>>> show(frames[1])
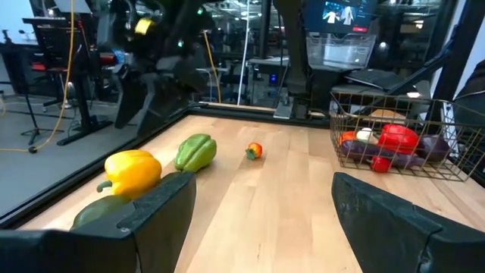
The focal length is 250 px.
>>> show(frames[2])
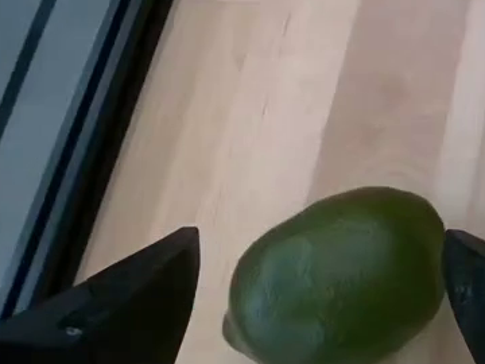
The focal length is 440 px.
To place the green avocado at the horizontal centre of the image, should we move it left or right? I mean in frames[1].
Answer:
right
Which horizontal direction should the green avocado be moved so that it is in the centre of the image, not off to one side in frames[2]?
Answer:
left
